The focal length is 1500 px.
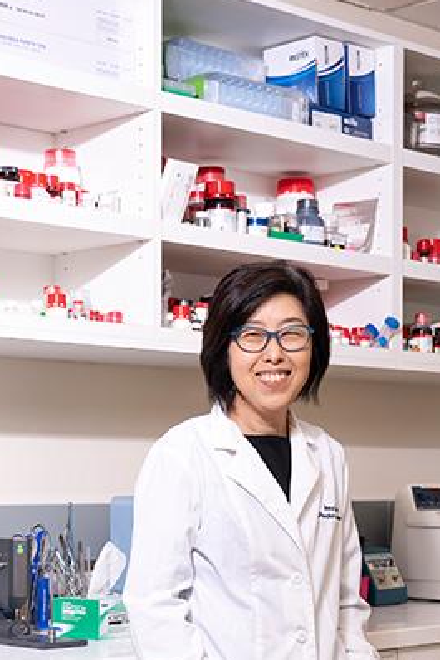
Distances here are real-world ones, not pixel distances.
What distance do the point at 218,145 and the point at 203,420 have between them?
98cm

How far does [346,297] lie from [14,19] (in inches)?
43.8

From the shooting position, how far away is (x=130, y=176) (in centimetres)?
301

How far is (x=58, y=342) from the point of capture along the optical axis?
2.80 m

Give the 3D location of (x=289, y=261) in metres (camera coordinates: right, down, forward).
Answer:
(0.15, -0.15, 3.25)

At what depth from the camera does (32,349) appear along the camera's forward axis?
2949 millimetres

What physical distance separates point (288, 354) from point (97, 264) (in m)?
0.72

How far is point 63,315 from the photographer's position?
2868 mm

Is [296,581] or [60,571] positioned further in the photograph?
[60,571]

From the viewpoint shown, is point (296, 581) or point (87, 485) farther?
point (87, 485)

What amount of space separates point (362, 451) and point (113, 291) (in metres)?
1.13

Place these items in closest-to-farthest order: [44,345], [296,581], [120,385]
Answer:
1. [296,581]
2. [44,345]
3. [120,385]

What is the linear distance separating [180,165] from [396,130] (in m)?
0.68

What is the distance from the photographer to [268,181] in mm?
3665

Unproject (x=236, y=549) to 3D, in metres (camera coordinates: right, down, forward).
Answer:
(0.03, 0.35, 2.39)

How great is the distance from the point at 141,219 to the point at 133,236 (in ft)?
0.12

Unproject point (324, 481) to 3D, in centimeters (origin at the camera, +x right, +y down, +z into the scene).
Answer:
(18, 26, 255)

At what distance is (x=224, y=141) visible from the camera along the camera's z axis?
328 centimetres

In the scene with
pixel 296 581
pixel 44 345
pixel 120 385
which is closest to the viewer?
pixel 296 581

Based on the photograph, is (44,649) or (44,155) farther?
(44,155)

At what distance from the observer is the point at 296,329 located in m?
2.49

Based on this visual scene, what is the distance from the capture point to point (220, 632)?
2386mm

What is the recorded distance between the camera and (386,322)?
343 centimetres
